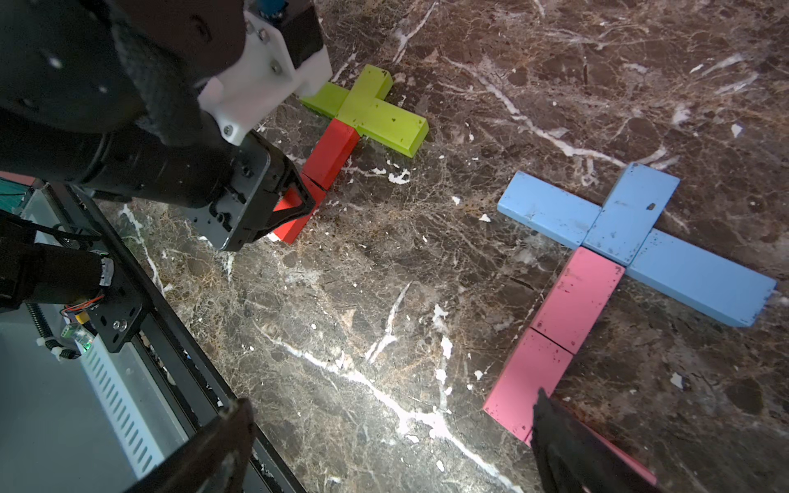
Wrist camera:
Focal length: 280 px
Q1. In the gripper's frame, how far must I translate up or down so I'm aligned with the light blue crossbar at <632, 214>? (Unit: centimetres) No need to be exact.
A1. The gripper should go 3 centimetres up.

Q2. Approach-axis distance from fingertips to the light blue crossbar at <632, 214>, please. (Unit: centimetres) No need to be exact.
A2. 11 centimetres ahead.

